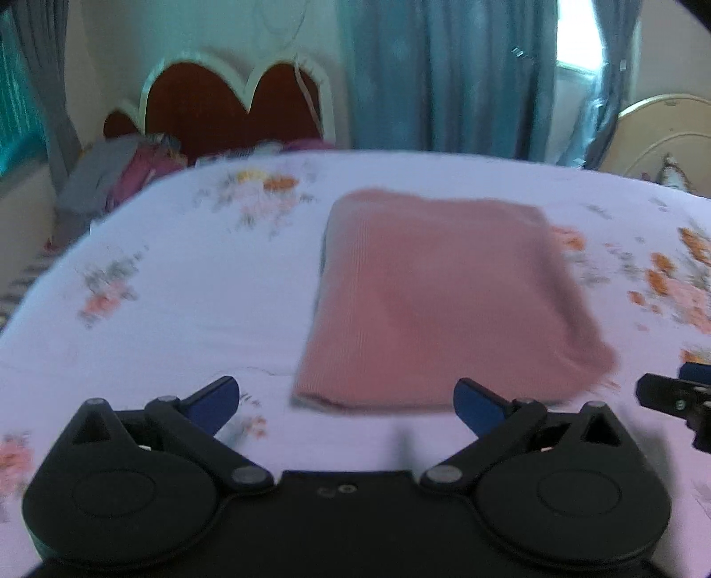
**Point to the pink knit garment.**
440,307

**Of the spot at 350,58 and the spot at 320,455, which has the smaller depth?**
spot at 320,455

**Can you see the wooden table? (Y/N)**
N

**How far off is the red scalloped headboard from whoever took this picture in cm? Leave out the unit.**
127.2

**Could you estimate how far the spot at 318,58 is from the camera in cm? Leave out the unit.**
114.9

